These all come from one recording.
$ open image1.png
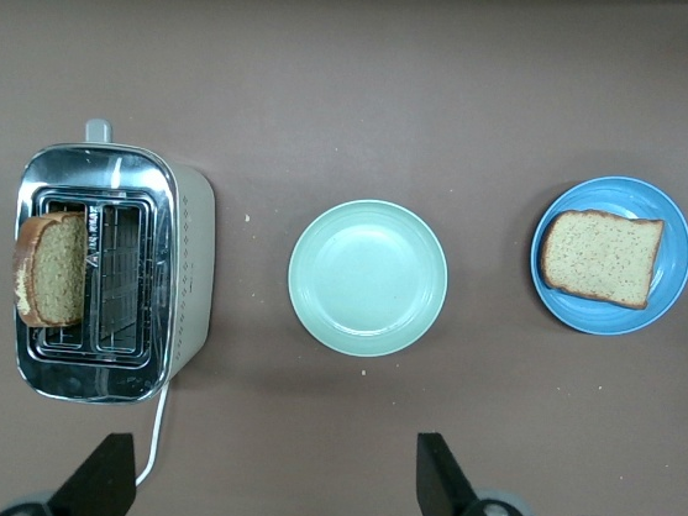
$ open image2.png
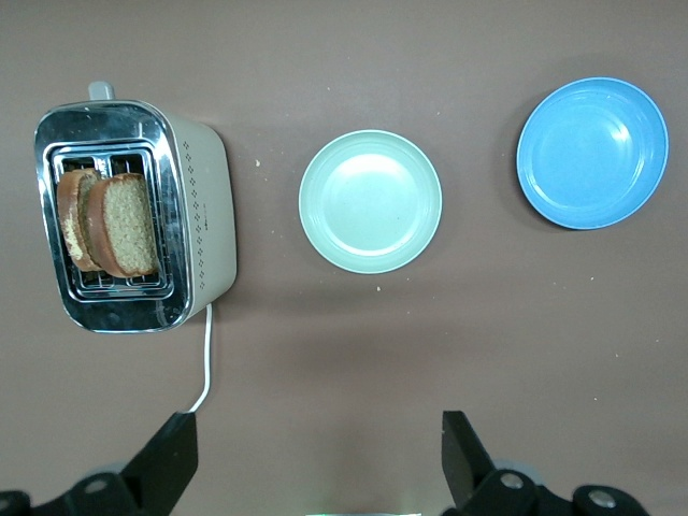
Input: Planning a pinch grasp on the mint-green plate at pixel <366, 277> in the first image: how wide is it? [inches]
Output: 7.9
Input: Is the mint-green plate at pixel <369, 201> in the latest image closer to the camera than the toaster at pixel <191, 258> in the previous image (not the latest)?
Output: No.
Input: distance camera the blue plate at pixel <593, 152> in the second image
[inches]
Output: 22.2
